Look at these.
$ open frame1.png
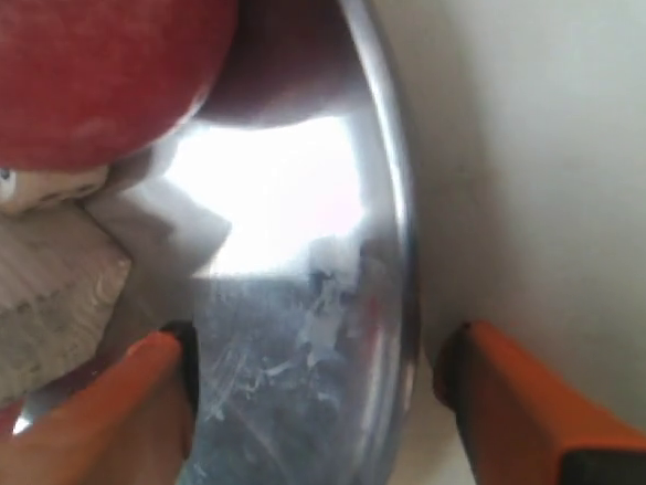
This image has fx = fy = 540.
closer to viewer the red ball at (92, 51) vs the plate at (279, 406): red ball
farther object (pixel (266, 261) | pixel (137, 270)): pixel (137, 270)
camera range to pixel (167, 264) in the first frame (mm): 174
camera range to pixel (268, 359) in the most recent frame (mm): 158
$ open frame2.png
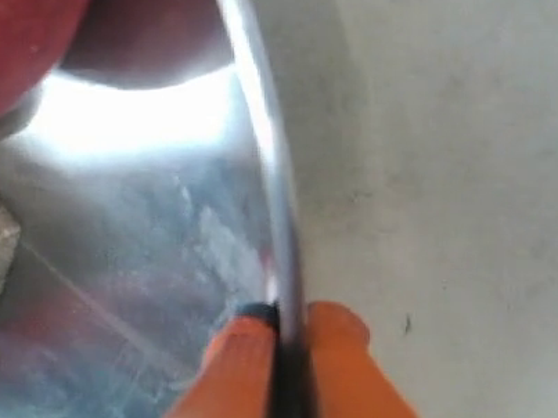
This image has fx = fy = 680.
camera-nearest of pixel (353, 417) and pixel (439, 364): pixel (353, 417)
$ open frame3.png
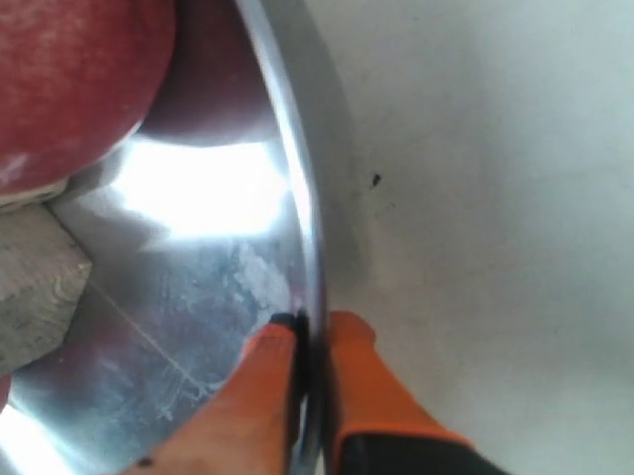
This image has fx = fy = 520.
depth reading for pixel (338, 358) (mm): 95
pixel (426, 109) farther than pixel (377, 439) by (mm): 52
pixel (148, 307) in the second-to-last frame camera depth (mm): 159
